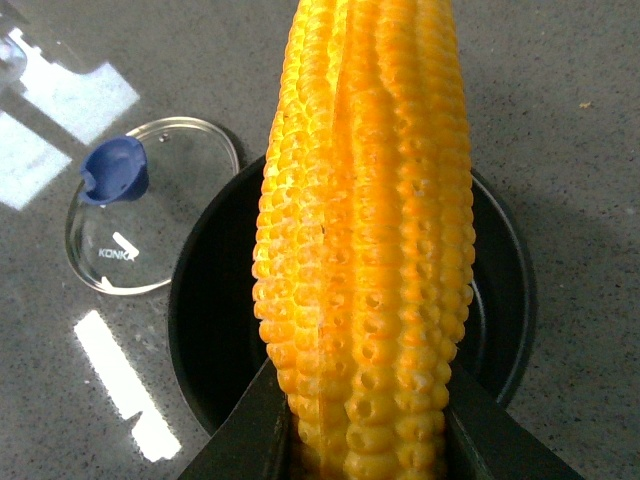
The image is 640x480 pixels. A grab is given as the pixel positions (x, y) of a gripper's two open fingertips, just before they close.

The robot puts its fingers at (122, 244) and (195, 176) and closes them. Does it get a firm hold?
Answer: No

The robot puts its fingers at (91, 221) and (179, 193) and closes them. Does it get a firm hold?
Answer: Yes

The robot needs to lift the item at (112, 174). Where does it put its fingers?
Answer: [[100, 228], [169, 152]]

